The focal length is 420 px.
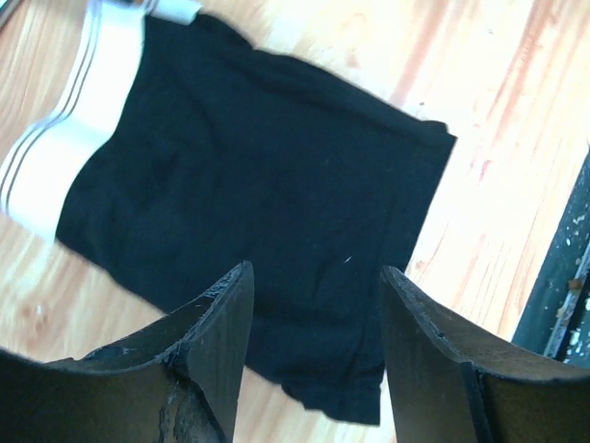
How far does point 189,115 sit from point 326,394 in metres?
0.180

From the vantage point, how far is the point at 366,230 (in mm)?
244

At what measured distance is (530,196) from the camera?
0.828ft

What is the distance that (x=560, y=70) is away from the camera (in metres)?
0.252

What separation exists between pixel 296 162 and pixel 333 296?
0.079 metres

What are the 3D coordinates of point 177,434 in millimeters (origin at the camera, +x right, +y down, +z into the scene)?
(-19, 35, 69)

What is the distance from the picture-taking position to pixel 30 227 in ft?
0.800

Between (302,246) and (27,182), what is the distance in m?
0.159

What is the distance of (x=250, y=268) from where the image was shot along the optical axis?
14.3cm

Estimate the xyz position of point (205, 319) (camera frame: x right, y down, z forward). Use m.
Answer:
(-0.020, 0.022, 0.095)

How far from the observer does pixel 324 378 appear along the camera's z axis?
24.4 centimetres

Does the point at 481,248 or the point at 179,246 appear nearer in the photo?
the point at 179,246

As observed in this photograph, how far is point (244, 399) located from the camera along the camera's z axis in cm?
25.1

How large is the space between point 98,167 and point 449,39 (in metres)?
0.220

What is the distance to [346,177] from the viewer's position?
0.796ft

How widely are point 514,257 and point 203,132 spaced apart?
0.203m

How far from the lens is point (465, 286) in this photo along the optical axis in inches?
9.94

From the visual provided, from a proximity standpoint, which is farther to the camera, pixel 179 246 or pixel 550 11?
pixel 550 11

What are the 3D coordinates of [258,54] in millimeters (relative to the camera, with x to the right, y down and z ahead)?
(-21, -96, 241)

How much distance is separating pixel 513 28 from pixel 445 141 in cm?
8.8
